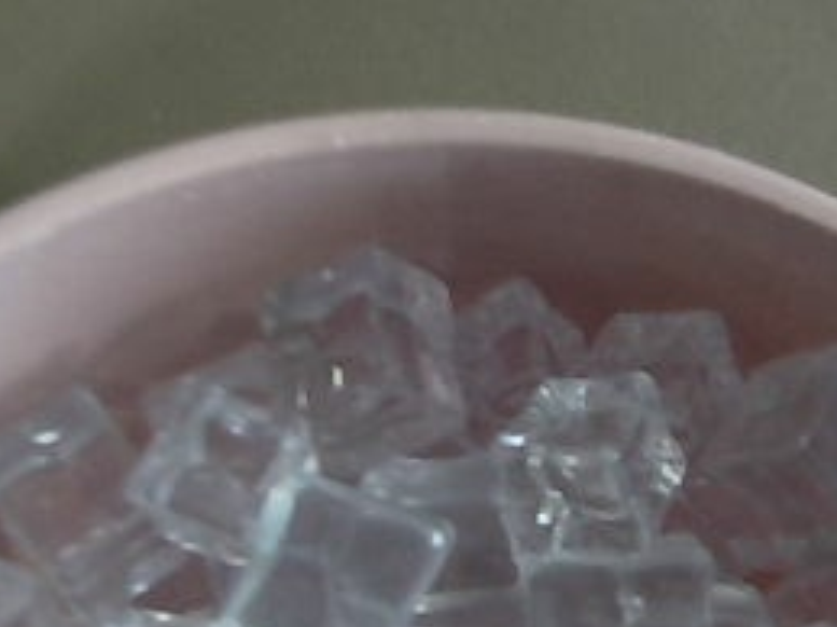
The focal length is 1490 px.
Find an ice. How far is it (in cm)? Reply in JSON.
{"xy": [344, 560], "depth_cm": 18.9}
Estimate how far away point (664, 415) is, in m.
0.20
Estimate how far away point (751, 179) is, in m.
0.16
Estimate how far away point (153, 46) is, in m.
0.25
